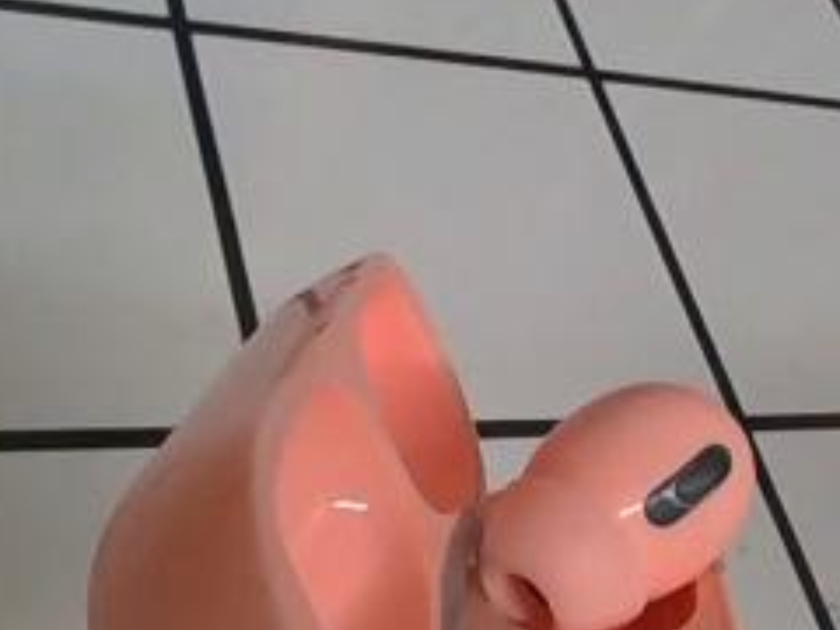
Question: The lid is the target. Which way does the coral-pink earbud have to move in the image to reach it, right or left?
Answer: Left

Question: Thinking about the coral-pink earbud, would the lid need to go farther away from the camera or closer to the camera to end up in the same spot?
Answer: Farther

